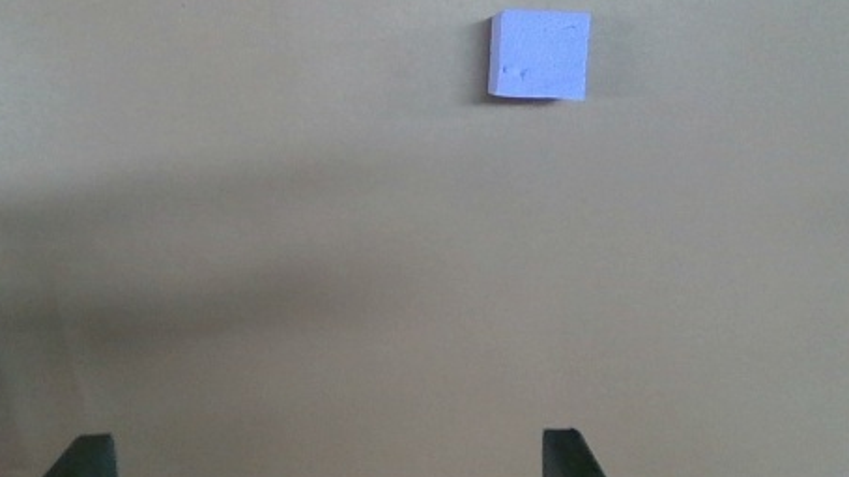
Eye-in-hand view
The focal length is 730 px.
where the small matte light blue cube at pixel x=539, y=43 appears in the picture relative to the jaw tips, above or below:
above
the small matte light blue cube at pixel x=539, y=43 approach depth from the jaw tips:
34 centimeters
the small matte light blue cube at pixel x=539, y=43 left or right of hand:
right
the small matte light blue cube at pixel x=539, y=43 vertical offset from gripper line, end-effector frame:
up: 11 centimeters
